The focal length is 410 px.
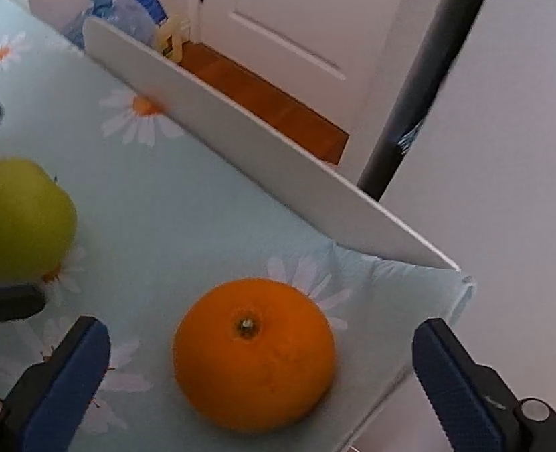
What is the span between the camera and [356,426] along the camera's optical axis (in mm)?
108

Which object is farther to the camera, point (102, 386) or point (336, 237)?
point (336, 237)

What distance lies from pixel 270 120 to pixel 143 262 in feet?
3.866

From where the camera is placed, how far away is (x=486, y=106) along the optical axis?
0.178m

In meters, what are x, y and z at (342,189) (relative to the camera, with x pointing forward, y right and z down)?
(0.174, 0.028, -0.016)

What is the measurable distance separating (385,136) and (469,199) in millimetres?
63

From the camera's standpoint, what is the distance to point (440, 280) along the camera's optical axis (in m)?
0.140

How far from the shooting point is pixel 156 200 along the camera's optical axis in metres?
0.197

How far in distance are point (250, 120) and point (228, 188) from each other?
3.9 centimetres

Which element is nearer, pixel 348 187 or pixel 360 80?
pixel 348 187

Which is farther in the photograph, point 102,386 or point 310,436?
point 102,386

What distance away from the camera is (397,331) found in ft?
0.436

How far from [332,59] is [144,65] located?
106.2cm

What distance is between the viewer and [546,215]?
0.190m

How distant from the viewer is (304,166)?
7.11 inches

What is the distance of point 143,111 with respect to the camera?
22.4 centimetres

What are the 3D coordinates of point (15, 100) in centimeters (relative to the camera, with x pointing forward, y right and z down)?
(22.0, -17.2, -8.1)

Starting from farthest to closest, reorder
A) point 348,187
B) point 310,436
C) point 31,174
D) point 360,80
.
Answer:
point 360,80 → point 348,187 → point 31,174 → point 310,436

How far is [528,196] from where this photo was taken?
192 mm

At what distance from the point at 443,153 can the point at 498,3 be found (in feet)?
0.299

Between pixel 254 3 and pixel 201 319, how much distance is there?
1298mm

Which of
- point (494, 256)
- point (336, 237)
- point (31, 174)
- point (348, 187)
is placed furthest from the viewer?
point (494, 256)

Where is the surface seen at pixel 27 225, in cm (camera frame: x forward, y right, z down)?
(13.4, -9.4, 0.0)
